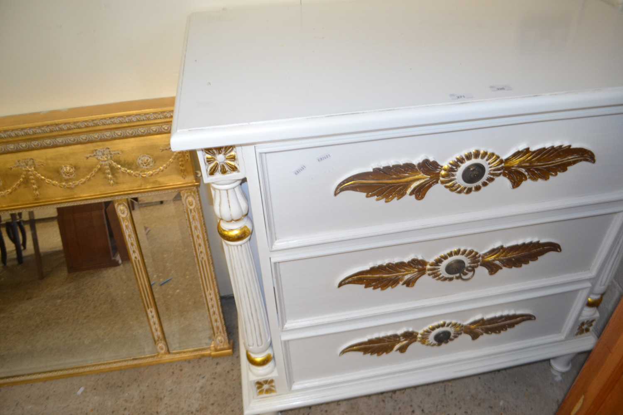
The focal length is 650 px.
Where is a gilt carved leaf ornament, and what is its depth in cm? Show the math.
Pixel: (464, 171)
Edges: (336, 188), (594, 156)
Size in the image = √((594 - 336)² + (188 - 156)²) = 260 px
True size ≈ 50.0 cm
Distance = focal length · true size / size in the image = 650 · 50.0 / 260 = 125.0 cm
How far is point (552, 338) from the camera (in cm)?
164.7
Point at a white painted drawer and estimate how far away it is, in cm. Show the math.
Pixel: (433, 288)
Edges: (278, 296), (615, 236)
Size in the image = √((615 - 278)² + (296 - 236)²) = 342 px
True size ≈ 73.8 cm
Distance = focal length · true size / size in the image = 650 · 73.8 / 342 = 140.3 cm
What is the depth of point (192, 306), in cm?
187.5
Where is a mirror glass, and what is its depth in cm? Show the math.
Pixel: (172, 270)
Edges: (153, 195), (192, 348)
Size in the image = √((192 - 153)² + (348 - 195)²) = 158 px
True size ≈ 44.1 cm
Distance = focal length · true size / size in the image = 650 · 44.1 / 158 = 181.4 cm
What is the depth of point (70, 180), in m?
1.627
